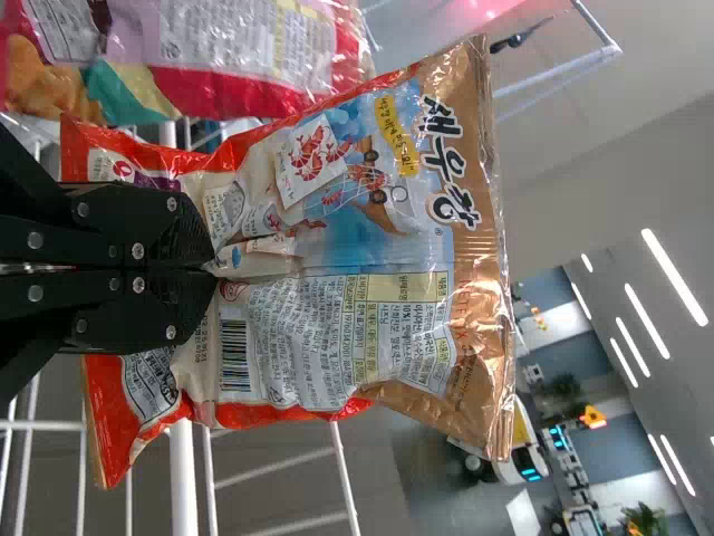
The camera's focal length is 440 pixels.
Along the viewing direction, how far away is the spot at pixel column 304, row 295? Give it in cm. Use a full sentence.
The spot at pixel column 304, row 295 lies at roughly 16.6 cm from the camera.
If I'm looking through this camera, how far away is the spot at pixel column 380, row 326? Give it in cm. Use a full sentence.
The spot at pixel column 380, row 326 sits 15.5 cm from the camera.
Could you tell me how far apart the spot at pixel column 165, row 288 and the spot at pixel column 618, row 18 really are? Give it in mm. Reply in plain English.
Straight-line distance, the spot at pixel column 165, row 288 to the spot at pixel column 618, row 18: 1639 mm.
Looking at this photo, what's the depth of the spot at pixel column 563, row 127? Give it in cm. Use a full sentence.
Relative to the camera, the spot at pixel column 563, row 127 sits at a depth of 129.6 cm.
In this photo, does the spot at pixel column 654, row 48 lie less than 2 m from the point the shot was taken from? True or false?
true
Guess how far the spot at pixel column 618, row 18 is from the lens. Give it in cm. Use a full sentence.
Measured from the camera, the spot at pixel column 618, row 18 is 132.4 cm away.
